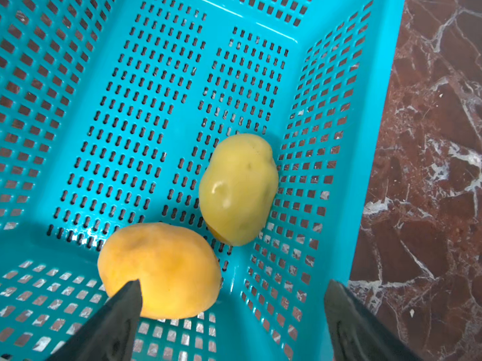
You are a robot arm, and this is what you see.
Q: If something struck the orange-yellow oval potato near [161, 269] on its left as seen in the photo, would the orange-yellow oval potato near [161, 269] move toward the edge or the middle of the frame?
(a) the edge (b) the middle
A: b
Q: On a centred gripper, which side is a bumper pad against the orange-yellow oval potato near [161, 269] least needed, right or left?
(a) right (b) left
A: a
